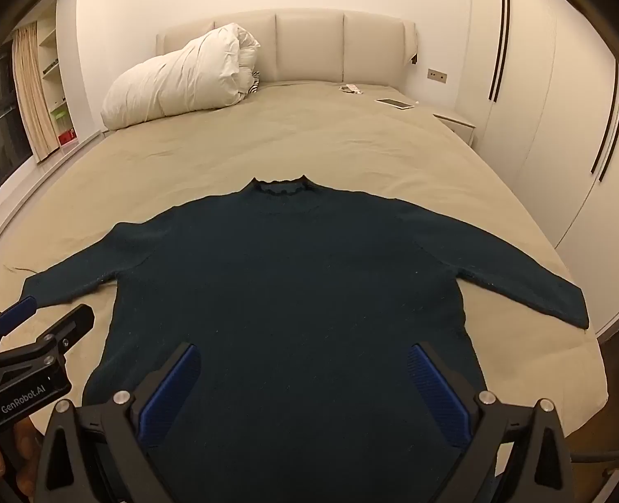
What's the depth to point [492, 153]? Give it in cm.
Depth: 124.9 cm.
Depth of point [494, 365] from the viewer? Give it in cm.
Close to 21.7 cm.
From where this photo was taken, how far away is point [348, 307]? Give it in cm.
I'd say 27.2 cm.
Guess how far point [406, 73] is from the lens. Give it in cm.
Close to 147.5 cm.
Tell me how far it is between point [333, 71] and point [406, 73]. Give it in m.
0.598 m or so.
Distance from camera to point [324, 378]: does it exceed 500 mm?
No.
